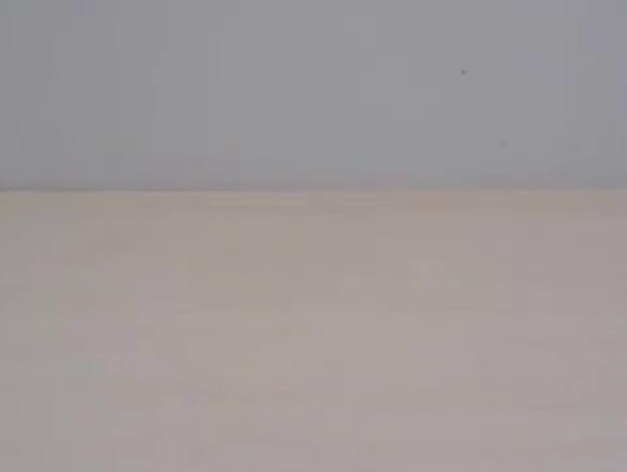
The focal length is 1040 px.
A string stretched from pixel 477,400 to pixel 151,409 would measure 15.1 centimetres.
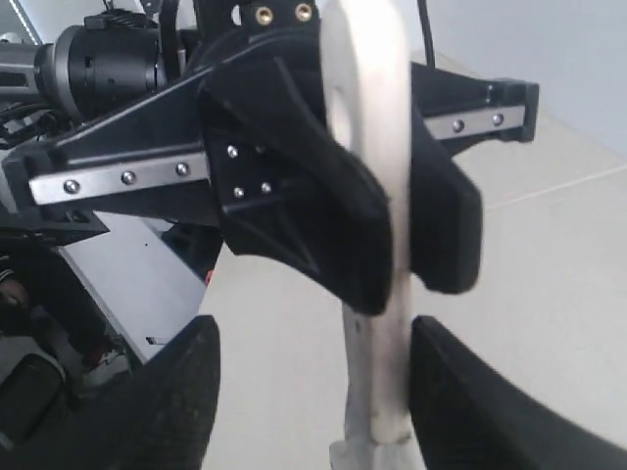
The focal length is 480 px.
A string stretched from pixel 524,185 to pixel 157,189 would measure 75.4 centimetres.
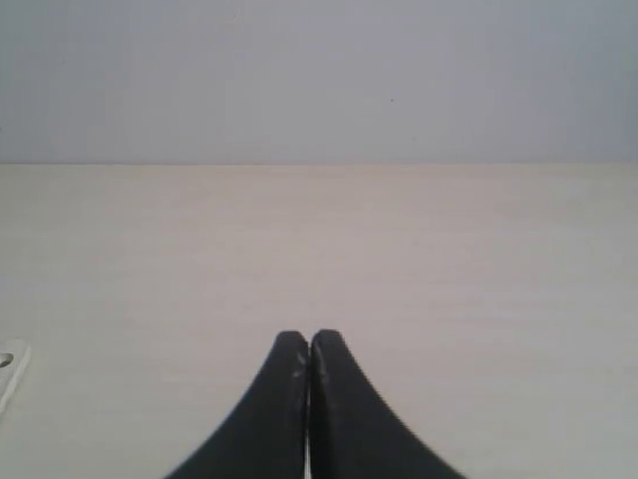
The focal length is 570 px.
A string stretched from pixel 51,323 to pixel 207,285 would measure 12.0 centimetres.
